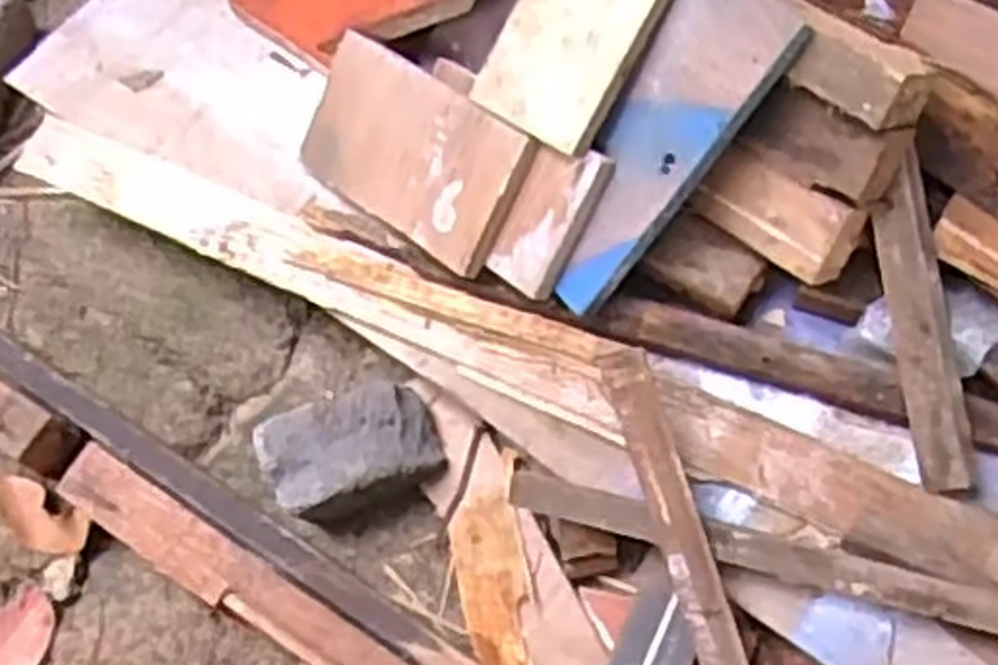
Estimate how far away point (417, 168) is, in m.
0.86
